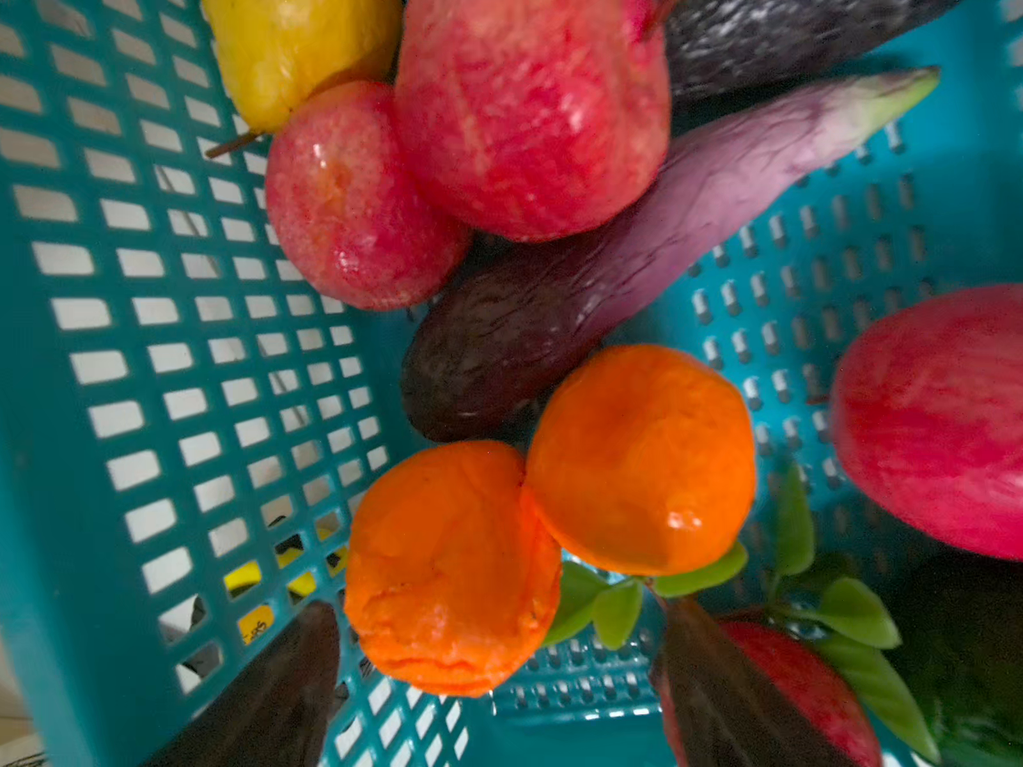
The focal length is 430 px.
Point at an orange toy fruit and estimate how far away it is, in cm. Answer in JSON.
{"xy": [454, 565], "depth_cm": 10.1}
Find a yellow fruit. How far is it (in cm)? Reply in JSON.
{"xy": [293, 49], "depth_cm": 11.2}
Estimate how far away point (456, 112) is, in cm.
7.9
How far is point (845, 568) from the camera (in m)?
0.13
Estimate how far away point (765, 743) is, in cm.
6.1
